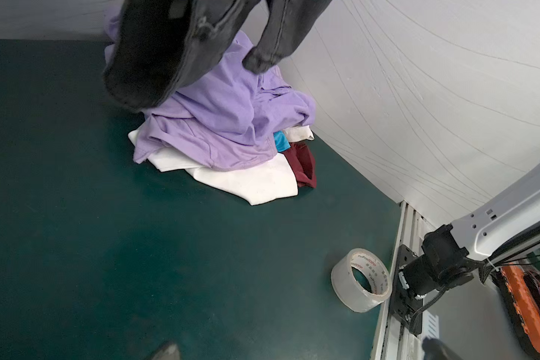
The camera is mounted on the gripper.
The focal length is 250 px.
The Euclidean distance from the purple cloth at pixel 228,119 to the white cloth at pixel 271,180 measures 5.2 in.
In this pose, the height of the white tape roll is 1.5 in.
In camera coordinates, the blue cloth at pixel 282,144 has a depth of 21.0 in.
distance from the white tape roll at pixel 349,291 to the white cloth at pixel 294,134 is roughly 14.0 in
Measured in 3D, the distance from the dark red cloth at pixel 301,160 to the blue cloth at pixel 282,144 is 3.8 in.
